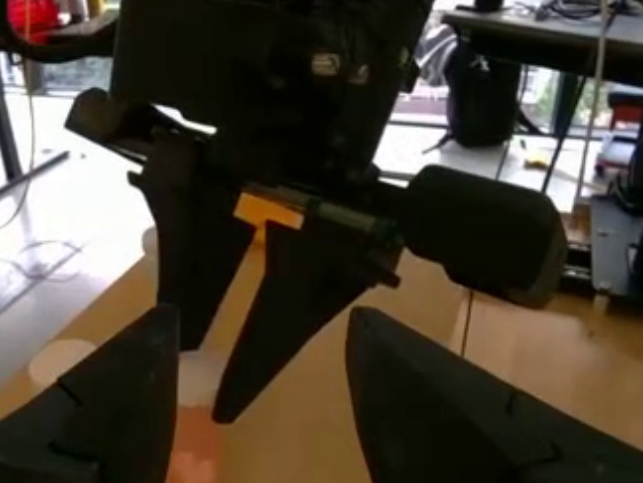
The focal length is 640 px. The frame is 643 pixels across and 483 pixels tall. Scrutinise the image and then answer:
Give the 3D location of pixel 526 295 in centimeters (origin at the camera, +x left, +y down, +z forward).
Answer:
(-5.8, 1.5, 19.8)

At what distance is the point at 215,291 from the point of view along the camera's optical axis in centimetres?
25.1

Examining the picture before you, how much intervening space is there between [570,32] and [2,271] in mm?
2068

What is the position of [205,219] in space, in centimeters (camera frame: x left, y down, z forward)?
(4.5, -0.8, 24.1)

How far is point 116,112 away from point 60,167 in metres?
3.189

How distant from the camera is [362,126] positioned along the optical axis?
225 mm

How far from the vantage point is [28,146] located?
3184mm

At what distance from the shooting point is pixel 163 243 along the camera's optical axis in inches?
9.67

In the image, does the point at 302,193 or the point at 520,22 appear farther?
the point at 520,22

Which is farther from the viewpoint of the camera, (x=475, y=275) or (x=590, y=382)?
(x=590, y=382)

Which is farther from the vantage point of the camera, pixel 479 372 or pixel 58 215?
pixel 58 215

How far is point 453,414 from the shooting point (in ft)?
0.240

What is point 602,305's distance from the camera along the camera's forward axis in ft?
2.110

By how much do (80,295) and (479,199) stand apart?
218.1cm

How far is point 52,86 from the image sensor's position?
3.712 metres

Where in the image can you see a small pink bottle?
(193, 472)

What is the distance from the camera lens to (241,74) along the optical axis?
0.596 ft

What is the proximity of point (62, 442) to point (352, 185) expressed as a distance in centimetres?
17.6
